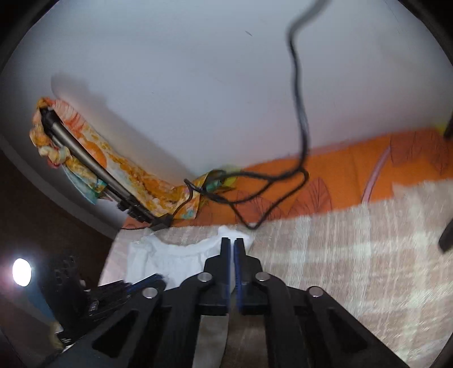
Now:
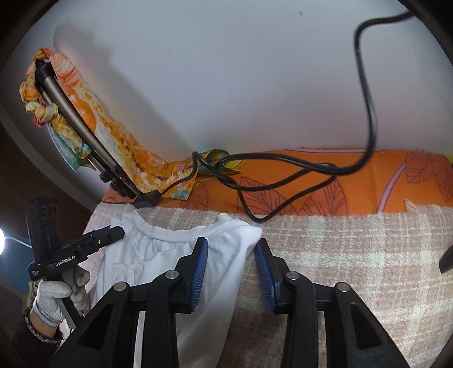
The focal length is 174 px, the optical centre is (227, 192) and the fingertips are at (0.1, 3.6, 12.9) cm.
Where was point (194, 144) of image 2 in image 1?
[194, 168]
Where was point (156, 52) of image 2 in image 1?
[144, 92]
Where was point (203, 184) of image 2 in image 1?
[207, 202]
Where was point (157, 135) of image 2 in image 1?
[162, 164]
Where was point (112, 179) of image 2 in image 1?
[129, 208]
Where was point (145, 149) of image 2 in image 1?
[154, 178]
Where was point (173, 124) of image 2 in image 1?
[174, 153]
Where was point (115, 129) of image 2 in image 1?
[124, 163]
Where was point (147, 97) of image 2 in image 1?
[146, 132]
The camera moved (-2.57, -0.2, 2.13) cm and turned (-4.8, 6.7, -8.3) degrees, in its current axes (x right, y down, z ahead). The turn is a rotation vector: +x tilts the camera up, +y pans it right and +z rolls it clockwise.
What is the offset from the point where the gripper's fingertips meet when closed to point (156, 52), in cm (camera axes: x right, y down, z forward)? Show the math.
In image 1: (144, 92)
Lens distortion: too large to triangulate
Estimated depth ≈ 11.2 cm
Right of the camera ≈ -6.6 cm
Down from the camera ≈ -13.2 cm
Offset = (right, down, depth) − fingertips = (-6.6, -13.2, 11.2) − (0.1, 3.6, 12.9) = (-6.7, -16.8, -1.7) cm
Between the fingers? no
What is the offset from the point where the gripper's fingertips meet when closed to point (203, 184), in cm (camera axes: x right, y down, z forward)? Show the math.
In image 1: (207, 202)
Lens distortion: small
Corrected for the turn = (207, 202) rotated by (4.8, -6.7, 8.3) degrees = (186, 183)
Disparity in x = 186 − 203 = -17 px
Pixels from centre = 186 − 227 = -41 px
Depth = (focal length × move right − pixels from centre × move ahead) / disparity = (174 × (-2.57) − (-41) × 2.13) / (-17) = (-447.18 − (-87.33)) / (-17) = -359.85 / (-17) = 21.2 cm
Right of the camera = (x − centre x) × depth / focal length = (203 − 227) × 21.2 / 174 = -2.9 cm
Down from the camera = (y − centre y) × depth / focal length = (184 − 192) × 21.2 / 174 = -1.0 cm
Offset = (right, down, depth) − fingertips = (-2.9, -1.0, 21.2) − (0.1, 3.6, 12.9) = (-3.0, -4.6, 8.3) cm
Between the fingers? no
